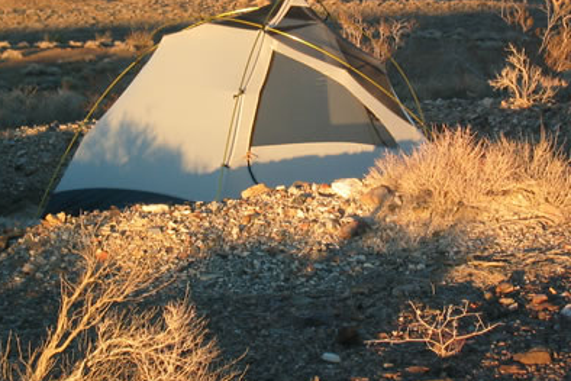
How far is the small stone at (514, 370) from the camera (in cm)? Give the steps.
Edge pixels: (499, 368), (526, 370)
True span ≈ 12.1 cm
Apparent span = √((526 − 499)² + (370 − 368)²) = 27 px
Focal length ≈ 890 px
Depth = focal length × true span / apparent span = 890 × 12.1 / 27 = 398.9 cm
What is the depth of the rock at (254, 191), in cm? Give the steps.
Edge pixels: (241, 196), (269, 187)
True span ≈ 23.2 cm
Apparent span = √((269 − 241)² + (196 − 187)²) = 29 px
Depth = focal length × true span / apparent span = 890 × 23.2 / 29 = 712.0 cm
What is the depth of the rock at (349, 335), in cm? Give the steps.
Edge pixels: (336, 337), (362, 337)
True span ≈ 12.7 cm
Apparent span = 362 − 336 = 26 px
Depth = focal length × true span / apparent span = 890 × 12.7 / 26 = 434.7 cm
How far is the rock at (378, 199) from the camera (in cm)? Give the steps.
Edge pixels: (363, 206), (390, 187)
True span ≈ 23.2 cm
Apparent span = √((390 − 363)² + (206 − 187)²) = 33 px
Depth = focal length × true span / apparent span = 890 × 23.2 / 33 = 625.7 cm
